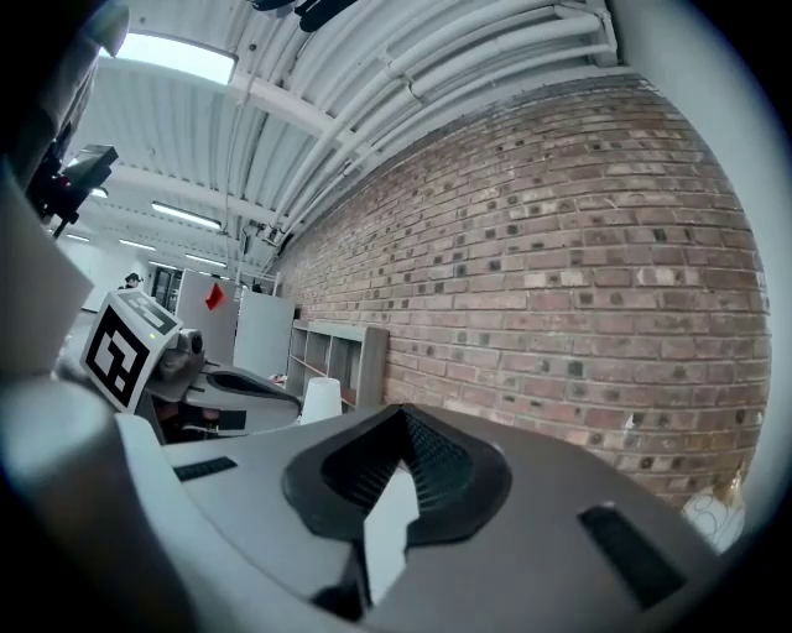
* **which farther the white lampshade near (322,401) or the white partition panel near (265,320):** The white partition panel
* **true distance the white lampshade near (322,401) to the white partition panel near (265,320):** 123.6 centimetres
